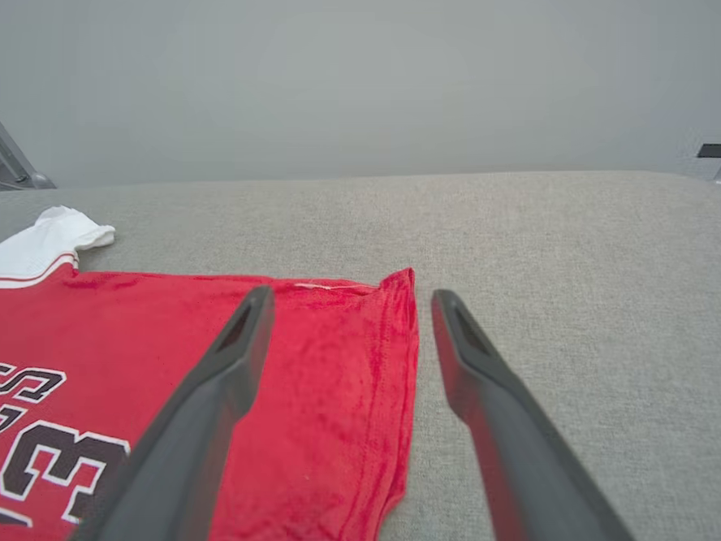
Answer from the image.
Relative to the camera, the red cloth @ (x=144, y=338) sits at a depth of 27.1 centimetres.
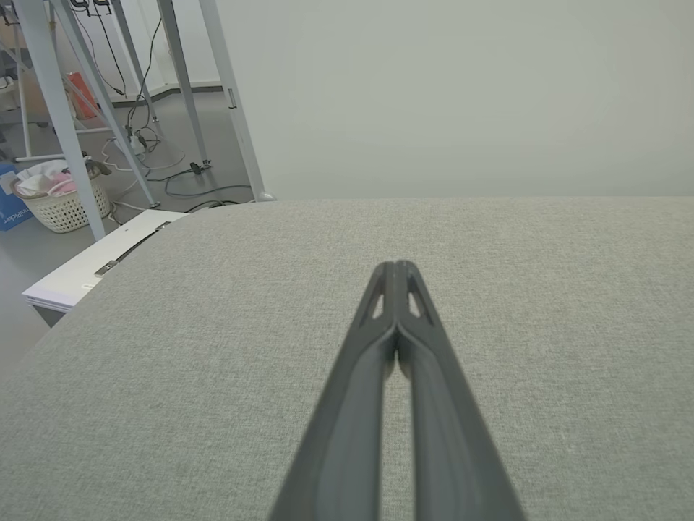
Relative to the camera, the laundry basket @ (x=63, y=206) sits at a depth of 124.4 centimetres.
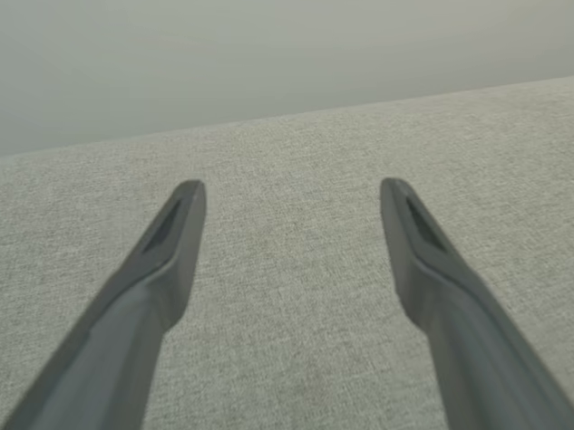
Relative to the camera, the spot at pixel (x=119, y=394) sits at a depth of 6.6 centimetres.
